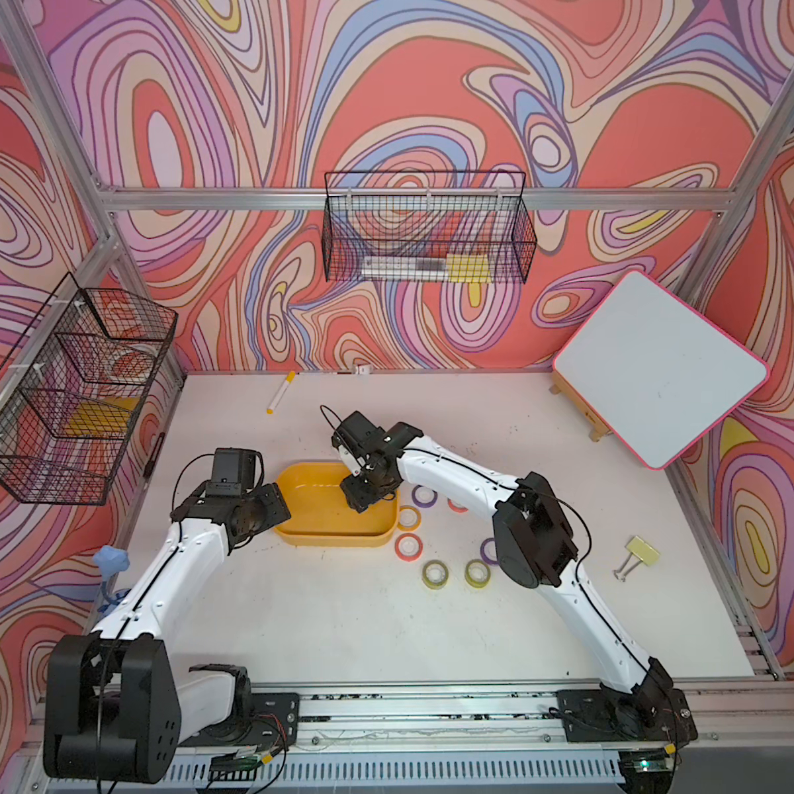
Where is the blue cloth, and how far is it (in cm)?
(111, 561), 67.0 cm
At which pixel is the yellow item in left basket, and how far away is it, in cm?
(102, 416), 72.5 cm
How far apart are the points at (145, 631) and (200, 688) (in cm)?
18.2
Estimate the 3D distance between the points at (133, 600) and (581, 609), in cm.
52.7
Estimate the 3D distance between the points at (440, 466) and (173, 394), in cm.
84.7
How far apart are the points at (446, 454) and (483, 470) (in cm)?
6.1
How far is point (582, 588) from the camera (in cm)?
63.2
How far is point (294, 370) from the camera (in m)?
1.22
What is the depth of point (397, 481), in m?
0.74
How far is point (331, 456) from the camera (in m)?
1.07
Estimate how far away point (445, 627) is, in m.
0.84
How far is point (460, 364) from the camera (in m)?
1.26
